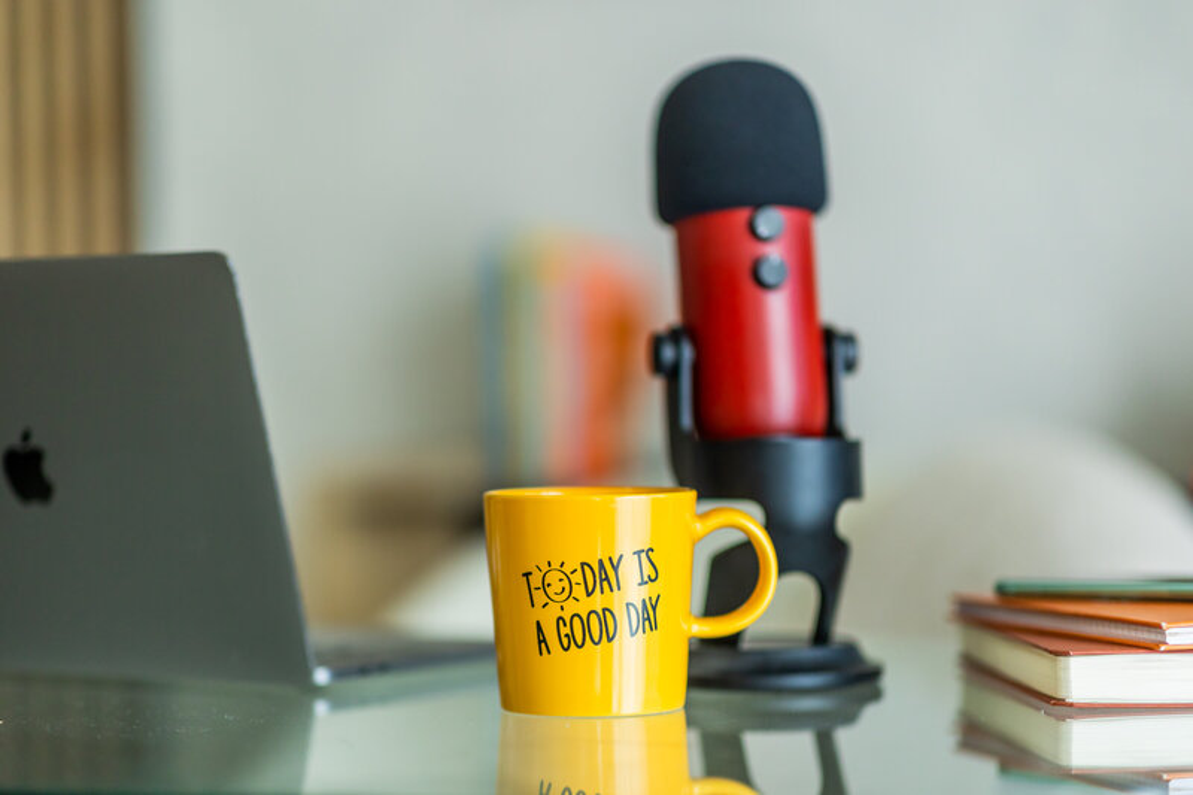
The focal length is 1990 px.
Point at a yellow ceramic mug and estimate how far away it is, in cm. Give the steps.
Pixel: (604, 595)
Endpoints: (497, 631), (768, 542)
Size in the image = sqrt((768 - 497)^2 + (631 - 542)^2) = 285 px
Actual size ≈ 11.5 cm
Depth = focal length * actual size / size in the image = 1990 * 11.5 / 285 = 80.3 cm
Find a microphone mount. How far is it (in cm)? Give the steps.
Pixel: (789, 513)
Endpoints: (679, 325), (801, 689)
Size in the image = sqrt((801 - 679)^2 + (689 - 325)^2) = 384 px
Actual size ≈ 17.7 cm
Depth = focal length * actual size / size in the image = 1990 * 17.7 / 384 = 91.7 cm
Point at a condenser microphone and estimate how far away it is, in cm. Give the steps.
Pixel: (747, 245)
Endpoints: (729, 63), (765, 433)
Size in the image = sqrt((765 - 729)^2 + (433 - 63)^2) = 372 px
Actual size ≈ 17.5 cm
Depth = focal length * actual size / size in the image = 1990 * 17.5 / 372 = 93.6 cm
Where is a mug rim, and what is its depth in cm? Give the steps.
Pixel: (588, 492)
Endpoints: (485, 494), (695, 491)
Size in the image = sqrt((695 - 485)^2 + (494 - 491)^2) = 210 px
Actual size ≈ 8.9 cm
Depth = focal length * actual size / size in the image = 1990 * 8.9 / 210 = 84.3 cm
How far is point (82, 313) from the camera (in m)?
0.885
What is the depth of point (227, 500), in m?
0.873
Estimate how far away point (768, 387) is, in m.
0.930
